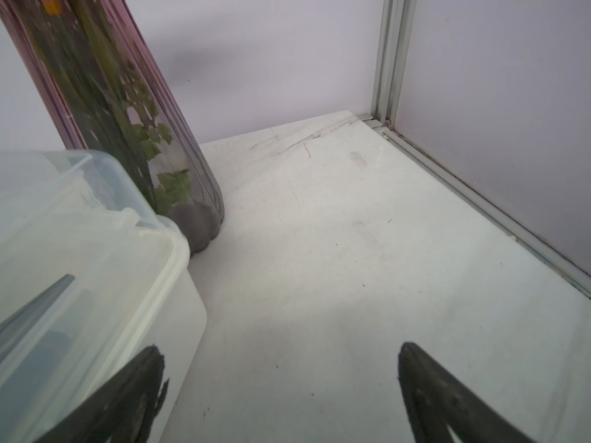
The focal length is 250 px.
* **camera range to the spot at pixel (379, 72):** 43.6 centimetres
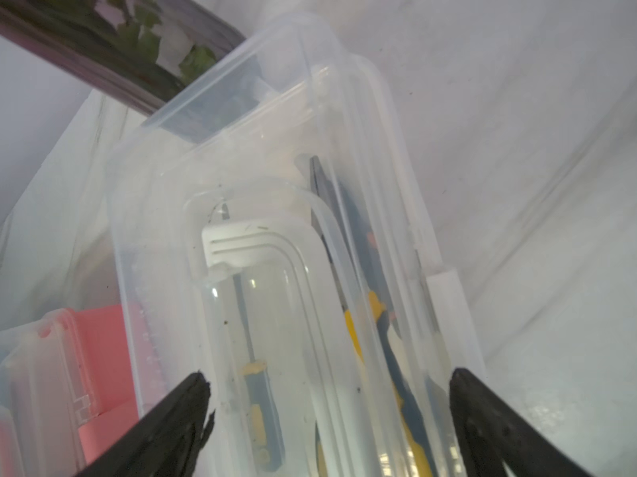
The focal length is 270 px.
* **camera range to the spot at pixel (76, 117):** 42.9 centimetres
